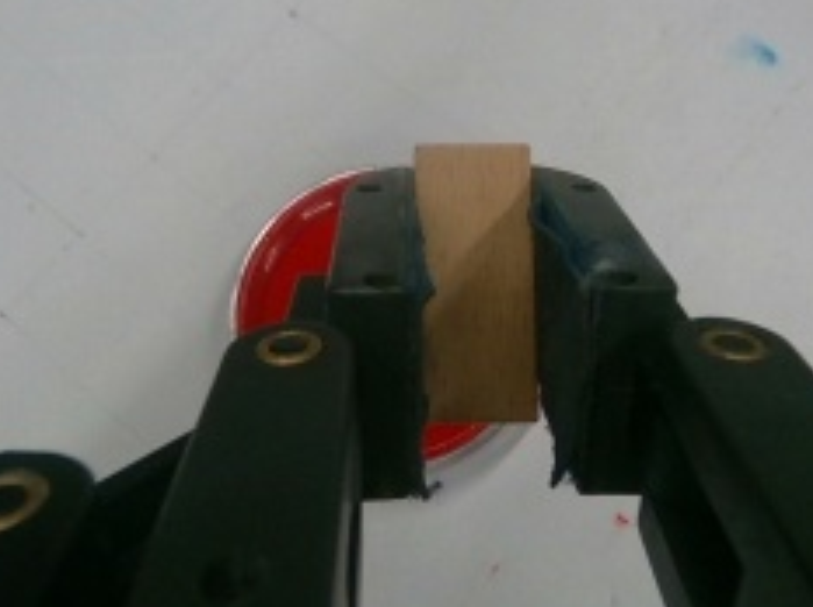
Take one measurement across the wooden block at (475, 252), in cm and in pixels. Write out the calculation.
Actual size ≈ 3.7 cm
Edges: (473, 143), (479, 419)
Size in the image = √((479 − 473)² + (419 − 143)²) = 276 px
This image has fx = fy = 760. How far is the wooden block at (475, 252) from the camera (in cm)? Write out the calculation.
Distance = focal length × actual size / size in the image = 760 × 3.7 / 276 = 10.2 cm
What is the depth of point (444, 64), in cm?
22.1
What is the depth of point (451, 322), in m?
0.101
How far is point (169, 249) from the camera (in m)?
0.210
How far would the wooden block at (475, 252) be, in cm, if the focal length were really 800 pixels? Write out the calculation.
Distance = focal length × actual size / size in the image = 800 × 3.7 / 276 = 10.7 cm
